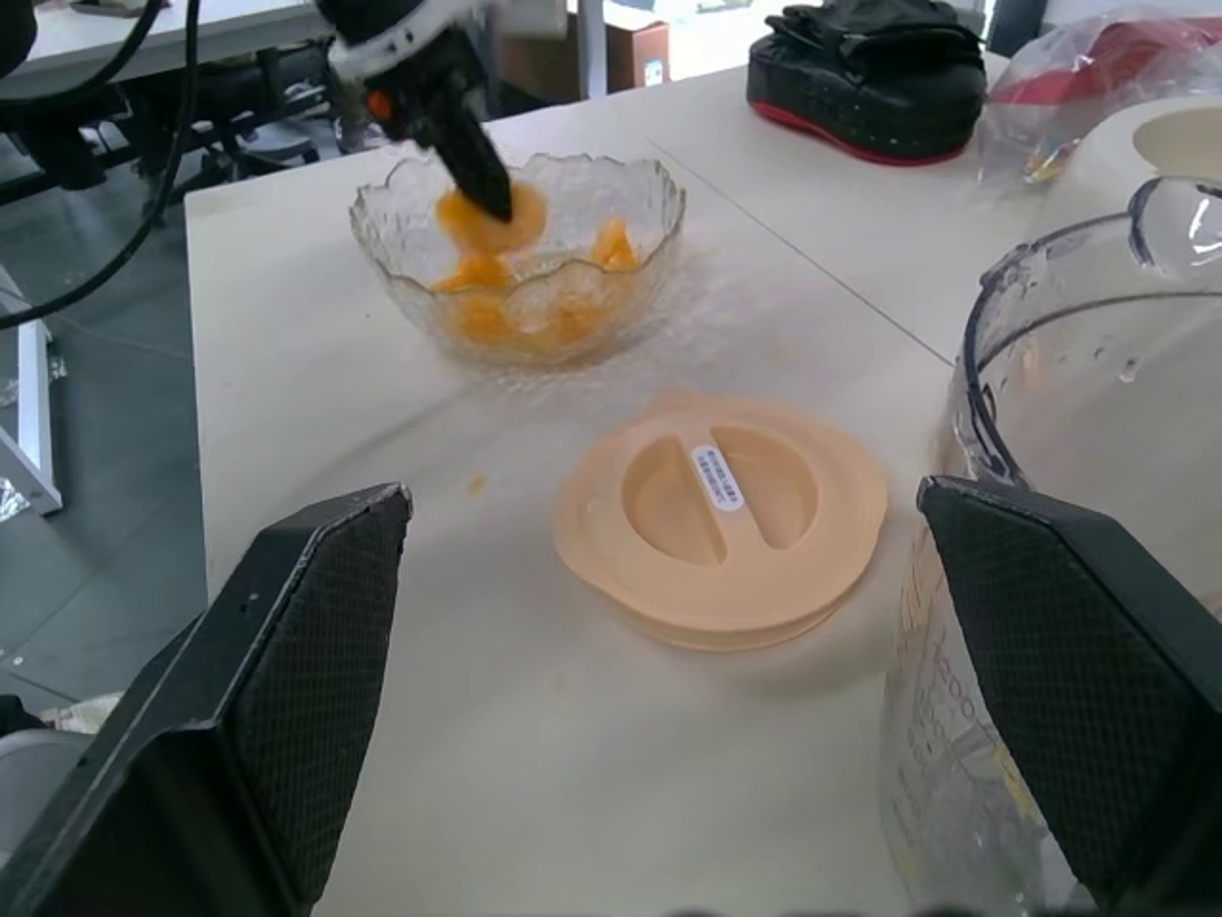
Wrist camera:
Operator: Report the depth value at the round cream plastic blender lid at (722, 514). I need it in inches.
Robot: 12
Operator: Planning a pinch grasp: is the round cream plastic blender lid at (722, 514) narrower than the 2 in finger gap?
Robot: No
